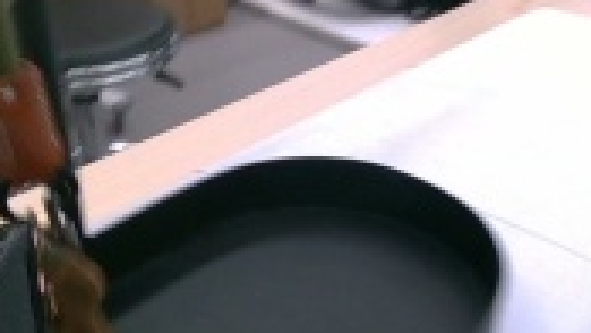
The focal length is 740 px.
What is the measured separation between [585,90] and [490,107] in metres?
0.078

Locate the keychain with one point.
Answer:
(22, 130)

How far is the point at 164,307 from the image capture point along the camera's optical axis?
0.317 metres

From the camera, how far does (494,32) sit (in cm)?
60.5

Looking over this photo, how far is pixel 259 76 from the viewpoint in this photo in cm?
221.1

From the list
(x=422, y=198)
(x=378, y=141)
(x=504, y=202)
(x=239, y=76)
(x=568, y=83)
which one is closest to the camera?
(x=422, y=198)

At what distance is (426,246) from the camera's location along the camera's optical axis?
13.84 inches

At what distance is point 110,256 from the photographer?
32.0 centimetres

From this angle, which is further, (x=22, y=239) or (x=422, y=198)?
(x=422, y=198)

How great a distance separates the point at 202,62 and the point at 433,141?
1907 millimetres

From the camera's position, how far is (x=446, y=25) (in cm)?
67.5

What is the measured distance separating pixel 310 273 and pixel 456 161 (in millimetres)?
134

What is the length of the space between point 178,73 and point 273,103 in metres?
1.738

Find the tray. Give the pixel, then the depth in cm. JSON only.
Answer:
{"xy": [283, 317], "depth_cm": 31.3}

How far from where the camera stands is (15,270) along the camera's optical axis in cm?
8.5

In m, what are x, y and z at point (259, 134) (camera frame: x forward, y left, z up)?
(0.492, 0.023, 0.021)

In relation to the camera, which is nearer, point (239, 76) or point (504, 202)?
point (504, 202)

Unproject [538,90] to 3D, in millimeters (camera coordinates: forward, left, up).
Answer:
(511, -170, 53)

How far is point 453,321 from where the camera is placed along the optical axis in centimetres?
30.8
